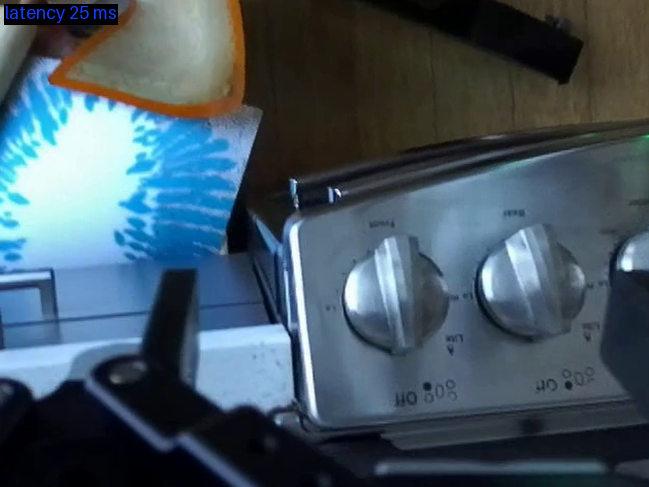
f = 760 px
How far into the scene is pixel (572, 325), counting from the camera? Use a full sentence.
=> The camera's distance to pixel (572, 325) comes out to 39.2 cm.
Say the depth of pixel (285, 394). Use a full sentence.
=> In camera coordinates, pixel (285, 394) has a depth of 39.9 cm.
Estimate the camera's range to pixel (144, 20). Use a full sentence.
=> Relative to the camera, pixel (144, 20) sits at a depth of 99.5 cm.
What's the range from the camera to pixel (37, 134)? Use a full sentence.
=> The camera is separated from pixel (37, 134) by 94.2 cm.
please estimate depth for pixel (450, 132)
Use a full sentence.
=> The scene depth at pixel (450, 132) is 134.0 cm.
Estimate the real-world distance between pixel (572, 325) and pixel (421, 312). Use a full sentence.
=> The vector from pixel (572, 325) to pixel (421, 312) has a length of 8.2 cm.
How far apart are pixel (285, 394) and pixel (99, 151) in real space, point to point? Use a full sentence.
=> The Euclidean distance from pixel (285, 394) to pixel (99, 151) measures 62.8 cm.
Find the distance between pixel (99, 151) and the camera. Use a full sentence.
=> The estimated depth of pixel (99, 151) from the camera is 93.4 cm.
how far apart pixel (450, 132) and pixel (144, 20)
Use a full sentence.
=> The distance separating pixel (450, 132) and pixel (144, 20) is roughly 58.5 cm.
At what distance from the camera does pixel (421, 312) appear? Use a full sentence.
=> The estimated depth of pixel (421, 312) from the camera is 36.5 cm.
